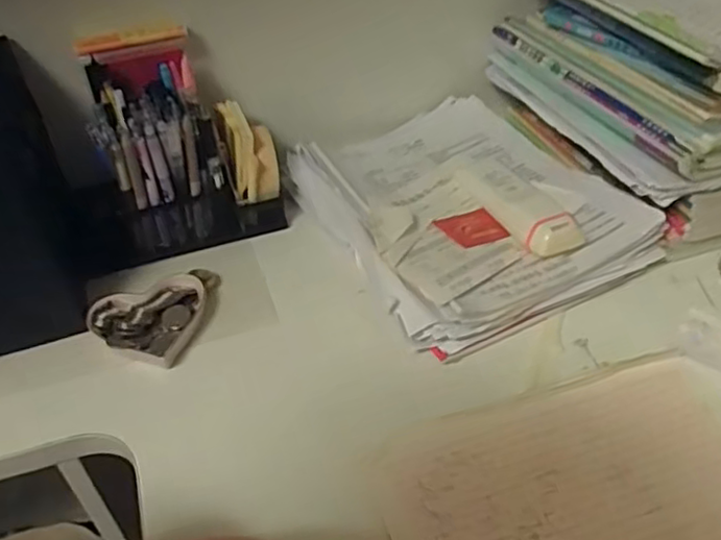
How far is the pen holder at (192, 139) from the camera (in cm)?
65.9
